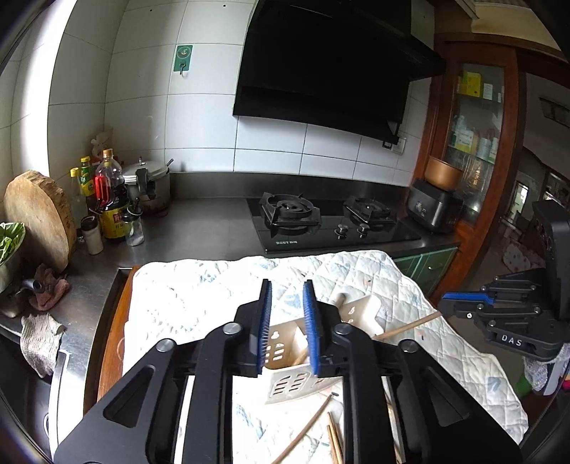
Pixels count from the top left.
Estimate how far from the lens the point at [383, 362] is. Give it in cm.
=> 6.7 centimetres or so.
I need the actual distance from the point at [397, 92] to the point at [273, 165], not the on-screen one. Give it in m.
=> It's about 0.790 metres.
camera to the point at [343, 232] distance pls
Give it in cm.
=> It's about 81.8 centimetres away.
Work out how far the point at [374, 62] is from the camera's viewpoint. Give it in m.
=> 0.771 metres or so.
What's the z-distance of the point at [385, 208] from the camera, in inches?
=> Estimated at 40.0 inches.
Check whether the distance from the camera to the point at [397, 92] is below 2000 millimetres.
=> yes
